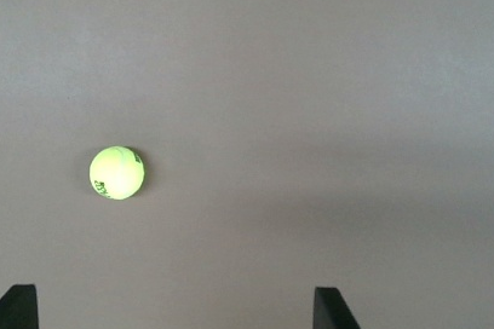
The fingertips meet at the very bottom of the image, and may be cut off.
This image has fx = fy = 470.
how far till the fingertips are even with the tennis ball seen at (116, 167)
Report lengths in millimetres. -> Approximately 419 mm.
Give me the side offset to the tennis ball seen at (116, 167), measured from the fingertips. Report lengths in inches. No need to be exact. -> Should be 4 in to the left.
